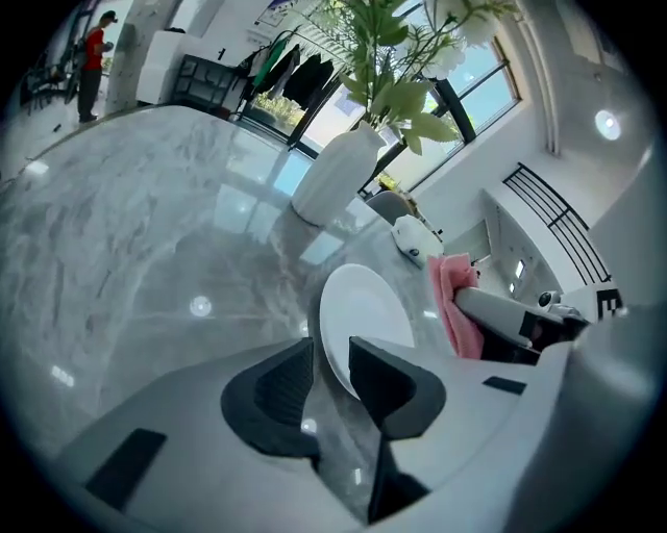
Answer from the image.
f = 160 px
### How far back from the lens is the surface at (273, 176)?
20.2 centimeters

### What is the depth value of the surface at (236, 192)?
14.3 centimeters

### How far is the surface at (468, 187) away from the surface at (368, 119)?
418.2 centimeters

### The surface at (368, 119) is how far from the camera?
11.6 centimeters

